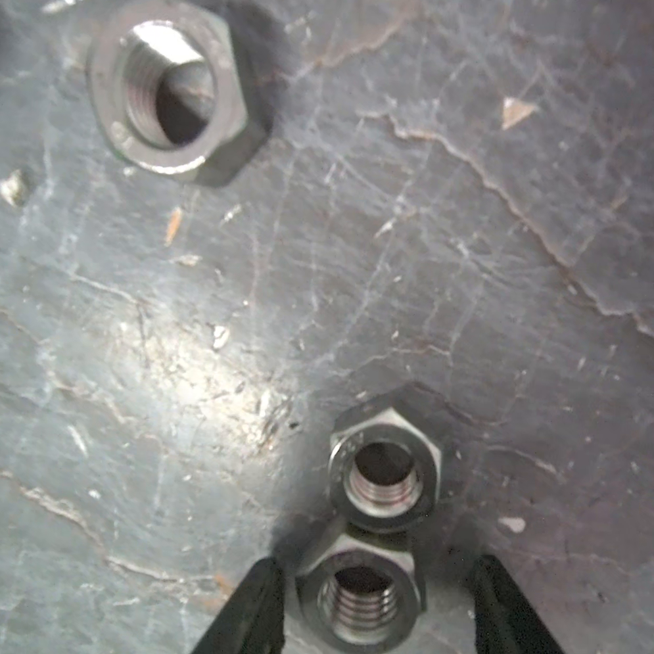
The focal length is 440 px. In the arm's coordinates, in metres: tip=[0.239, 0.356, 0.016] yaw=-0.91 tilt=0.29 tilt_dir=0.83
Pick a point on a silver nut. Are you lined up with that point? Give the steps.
Silver nut: at (363, 595)
Spot straight below the gripper: (374, 590)
Error right in the image ≈ -0.002 m
Error up in the image ≈ -0.002 m
Image right, in the arm's axes = (cos(yaw), sin(yaw)) = (cos(-0.91), sin(-0.91)) = (0.614, -0.790)
Image up, in the arm's axes = (-sin(yaw), cos(yaw)) = (0.790, 0.614)
Move = error right · image right + error up · image up = -0.002 · (0.614, -0.790) + (-0.002) · (0.790, 0.614) = (-0.003, 0.000) m
New position = tip + move = (0.239, 0.356) + (-0.003, 0.000) = (0.236, 0.356) m
Length of the move = √((-0.003)² + 0.000²) = 0.003 m
Lined up (within 0.02 m)? 0.003 < 0.02, so yes
